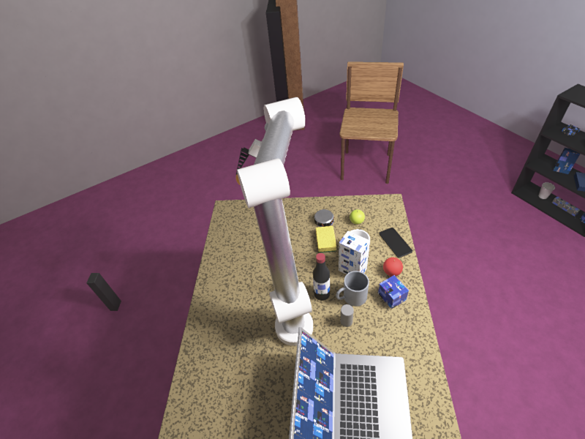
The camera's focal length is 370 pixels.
**Question:** Can you tell if the phone located at (395, 242) is more than 10 feet away from the camera? Yes or no?
**Answer:** no

**Question:** At what distance from the camera does the bottle located at (321, 279) appear (feet)? Just the number.
**Answer:** 4.2

**Question:** From the camera, how far is the box located at (353, 253) (feet)? Just the number.
**Answer:** 4.4

**Question:** depth from camera for the surface at (55, 361)
Answer in feet. Just the number.
**Answer:** 7.6

**Question:** camera to the surface at (532, 303) distance pls
Answer in feet. Just the number.
**Answer:** 7.6

